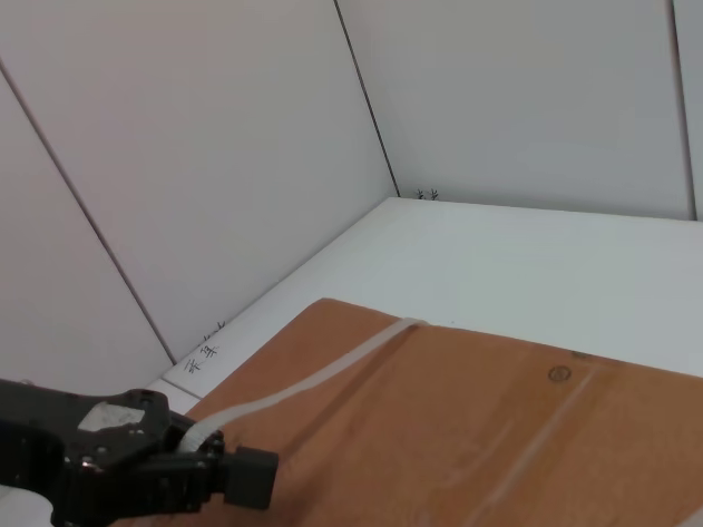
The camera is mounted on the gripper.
[INFO] strap position in the image: (318, 376)
[INFO] point (646, 222) depth: 76 cm
